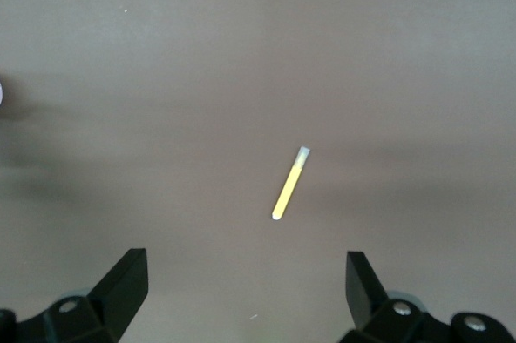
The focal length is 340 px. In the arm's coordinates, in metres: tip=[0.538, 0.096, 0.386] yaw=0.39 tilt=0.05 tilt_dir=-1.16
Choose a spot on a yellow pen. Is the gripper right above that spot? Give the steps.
Yellow pen: pixel (288, 184)
Where the gripper would land: (263, 131)
Offset right in the picture ≈ 0.042 m
Offset up in the picture ≈ -0.091 m
Picture right, in the arm's axes = (cos(yaw), sin(yaw)) = (cos(0.39), sin(0.39)) = (0.925, 0.380)
Picture up, in the arm's axes = (-sin(yaw), cos(yaw)) = (-0.380, 0.925)
Move = offset right × picture right + offset up × picture up = 0.042 × (0.925, 0.380) + (-0.091) × (-0.380, 0.925) = (0.073, -0.068) m
Goal = tip + move = (0.538, 0.096) + (0.073, -0.068) = (0.611, 0.028) m
Length of the move = √(0.073² + (-0.068)²) = 0.100 m
Lined up (within 0.02 m)? 0.100 ≥ 0.02, so no
